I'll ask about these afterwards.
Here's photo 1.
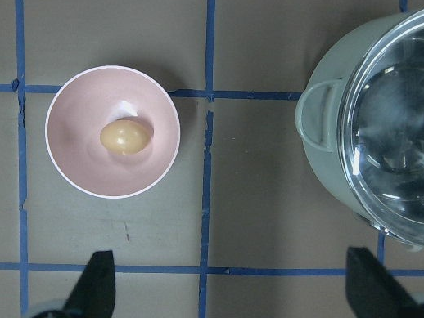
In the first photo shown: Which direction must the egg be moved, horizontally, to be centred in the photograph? right
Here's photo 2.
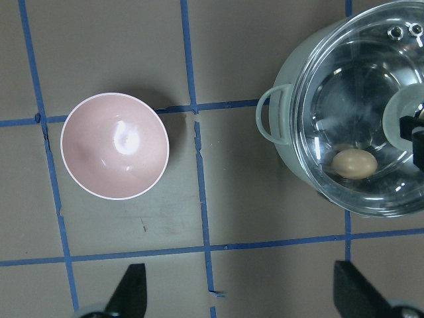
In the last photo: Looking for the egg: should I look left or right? right
